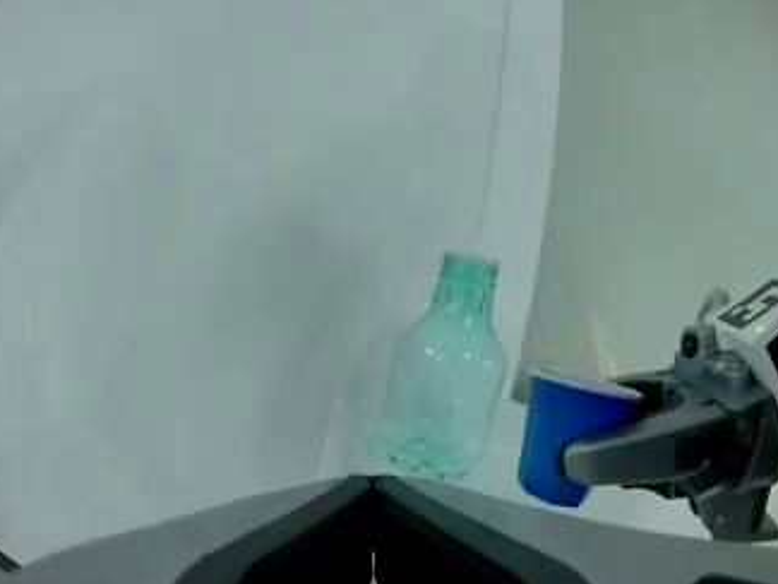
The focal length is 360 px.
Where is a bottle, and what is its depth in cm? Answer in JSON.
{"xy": [450, 361], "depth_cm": 36.0}
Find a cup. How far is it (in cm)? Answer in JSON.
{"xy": [567, 407], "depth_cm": 18.7}
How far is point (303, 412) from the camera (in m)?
0.53
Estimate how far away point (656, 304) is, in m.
0.63
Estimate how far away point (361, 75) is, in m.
0.50
